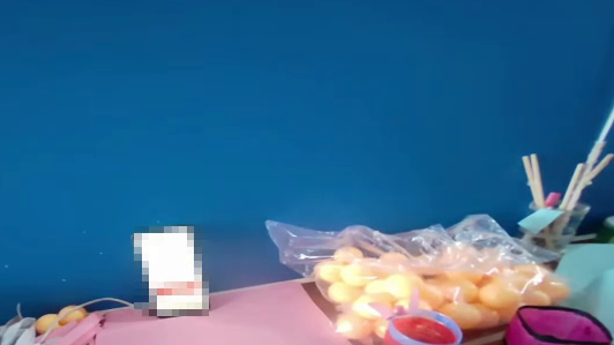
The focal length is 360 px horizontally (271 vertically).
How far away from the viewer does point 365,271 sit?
47.0cm

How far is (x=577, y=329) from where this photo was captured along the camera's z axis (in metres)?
0.42

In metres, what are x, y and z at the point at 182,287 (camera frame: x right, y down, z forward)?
(-0.170, 0.211, 0.456)

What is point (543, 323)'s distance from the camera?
0.43 meters

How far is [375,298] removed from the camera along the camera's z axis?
1.429ft

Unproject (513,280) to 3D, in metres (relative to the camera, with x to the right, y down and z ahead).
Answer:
(0.239, 0.175, 0.474)

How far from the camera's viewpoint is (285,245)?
0.50 metres

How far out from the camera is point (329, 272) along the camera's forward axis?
1.587ft

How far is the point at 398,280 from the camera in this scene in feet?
1.44

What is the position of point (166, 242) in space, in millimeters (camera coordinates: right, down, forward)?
(-197, 129, 478)

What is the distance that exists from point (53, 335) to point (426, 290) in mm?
470

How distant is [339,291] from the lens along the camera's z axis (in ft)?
1.55

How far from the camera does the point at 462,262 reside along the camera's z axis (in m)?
0.47
